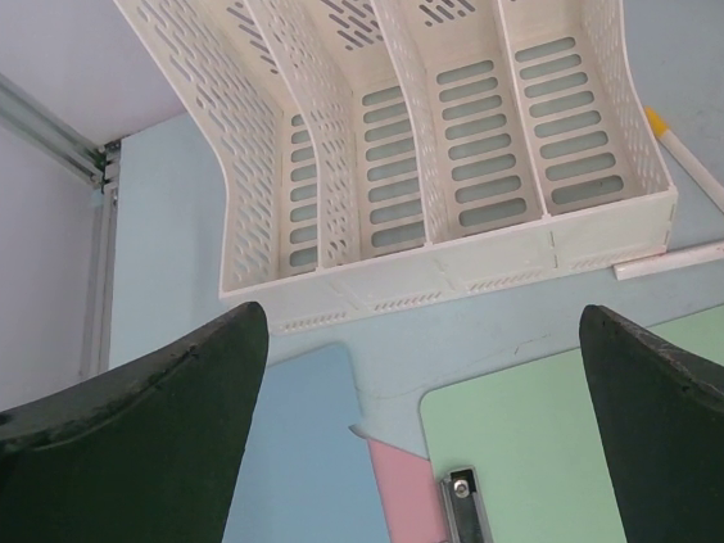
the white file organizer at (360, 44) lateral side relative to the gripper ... Left
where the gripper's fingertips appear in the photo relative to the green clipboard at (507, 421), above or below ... Above
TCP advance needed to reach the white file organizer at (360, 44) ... 404 mm
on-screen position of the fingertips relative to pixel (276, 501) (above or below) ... Above
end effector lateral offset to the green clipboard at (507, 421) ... 61 mm right
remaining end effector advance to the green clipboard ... 75 mm
